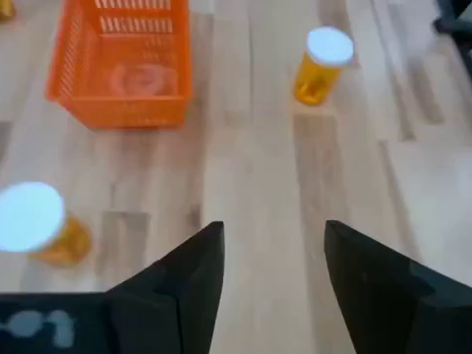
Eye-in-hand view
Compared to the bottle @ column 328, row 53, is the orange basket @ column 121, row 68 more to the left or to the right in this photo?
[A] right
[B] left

B

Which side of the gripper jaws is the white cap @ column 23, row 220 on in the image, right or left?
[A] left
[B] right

A

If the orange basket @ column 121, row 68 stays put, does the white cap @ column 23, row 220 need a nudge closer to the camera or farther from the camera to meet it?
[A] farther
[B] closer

A

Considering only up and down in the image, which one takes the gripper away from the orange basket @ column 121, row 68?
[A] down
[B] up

A

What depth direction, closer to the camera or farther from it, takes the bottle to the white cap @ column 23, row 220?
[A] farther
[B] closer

B

